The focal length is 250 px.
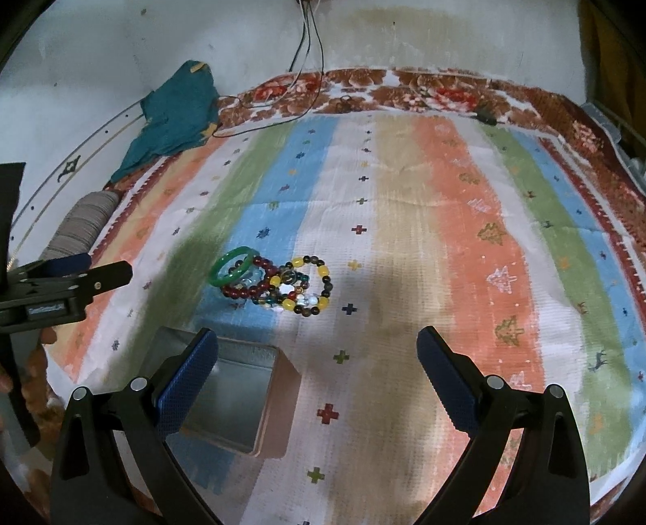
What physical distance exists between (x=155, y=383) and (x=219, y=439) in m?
0.185

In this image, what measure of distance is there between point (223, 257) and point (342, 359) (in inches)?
8.94

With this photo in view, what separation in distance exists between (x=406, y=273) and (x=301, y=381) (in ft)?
0.549

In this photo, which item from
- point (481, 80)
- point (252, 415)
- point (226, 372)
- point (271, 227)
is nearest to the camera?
point (252, 415)

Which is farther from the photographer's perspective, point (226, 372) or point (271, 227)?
point (271, 227)

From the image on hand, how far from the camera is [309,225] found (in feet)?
1.163

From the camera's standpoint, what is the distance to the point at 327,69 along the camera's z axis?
76.5cm

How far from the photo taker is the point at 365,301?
0.880ft

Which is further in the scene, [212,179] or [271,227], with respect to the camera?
[212,179]

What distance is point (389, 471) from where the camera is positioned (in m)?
0.152

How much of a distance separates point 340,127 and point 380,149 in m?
0.163

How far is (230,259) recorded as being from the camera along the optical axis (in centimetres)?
34.3

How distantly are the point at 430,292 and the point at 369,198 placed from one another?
0.176m

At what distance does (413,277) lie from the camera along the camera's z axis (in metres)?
0.277

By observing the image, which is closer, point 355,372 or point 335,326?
point 355,372

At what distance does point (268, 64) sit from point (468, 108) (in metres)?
0.776

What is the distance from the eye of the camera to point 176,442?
18.0cm

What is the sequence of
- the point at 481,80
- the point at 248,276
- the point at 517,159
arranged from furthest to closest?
1. the point at 481,80
2. the point at 517,159
3. the point at 248,276

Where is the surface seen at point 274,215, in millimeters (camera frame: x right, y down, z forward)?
(-76, -75, 388)

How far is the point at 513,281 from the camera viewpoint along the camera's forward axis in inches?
9.64

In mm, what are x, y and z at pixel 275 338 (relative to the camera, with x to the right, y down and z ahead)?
(-51, 83, 261)

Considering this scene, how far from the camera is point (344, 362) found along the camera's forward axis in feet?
0.749

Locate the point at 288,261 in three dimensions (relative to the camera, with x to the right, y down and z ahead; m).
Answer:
(-0.045, -0.001, 0.325)
